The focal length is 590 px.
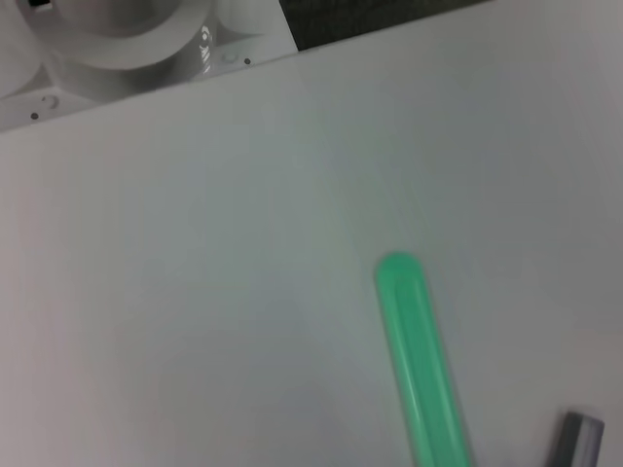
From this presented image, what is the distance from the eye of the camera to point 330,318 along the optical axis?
192mm

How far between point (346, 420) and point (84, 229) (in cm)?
10.1

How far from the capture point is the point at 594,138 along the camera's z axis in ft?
0.738

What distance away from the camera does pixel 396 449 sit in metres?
0.188

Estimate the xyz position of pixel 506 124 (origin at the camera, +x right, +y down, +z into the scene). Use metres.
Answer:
(0.069, -0.041, 0.219)

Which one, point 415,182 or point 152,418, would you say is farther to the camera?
point 415,182

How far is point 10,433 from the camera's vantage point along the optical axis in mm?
167

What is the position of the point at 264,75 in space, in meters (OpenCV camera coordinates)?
(-0.018, -0.055, 0.203)

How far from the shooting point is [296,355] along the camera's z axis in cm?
18.7

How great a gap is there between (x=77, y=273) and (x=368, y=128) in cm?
10.6

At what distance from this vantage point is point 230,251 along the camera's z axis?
0.189 meters

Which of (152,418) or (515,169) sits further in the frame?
(515,169)

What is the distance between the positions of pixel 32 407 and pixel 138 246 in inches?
2.13

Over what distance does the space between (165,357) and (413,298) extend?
0.267 ft

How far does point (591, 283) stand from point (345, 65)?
0.118m

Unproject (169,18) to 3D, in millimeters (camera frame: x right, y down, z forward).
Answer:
(-151, -221, 606)

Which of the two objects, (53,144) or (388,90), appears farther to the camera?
(388,90)

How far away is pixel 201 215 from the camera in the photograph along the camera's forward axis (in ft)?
0.622

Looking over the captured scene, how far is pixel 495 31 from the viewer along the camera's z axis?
0.738ft

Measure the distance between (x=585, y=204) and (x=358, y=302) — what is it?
0.094 metres

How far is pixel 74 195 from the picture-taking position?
0.183 m
